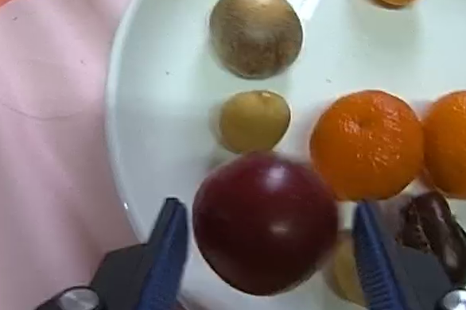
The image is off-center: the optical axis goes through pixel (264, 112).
Determine the vector, in millimeters, from the camera's origin to the dark red plum, with components along x right, y down, z forward.
=> (0, 30, 104)
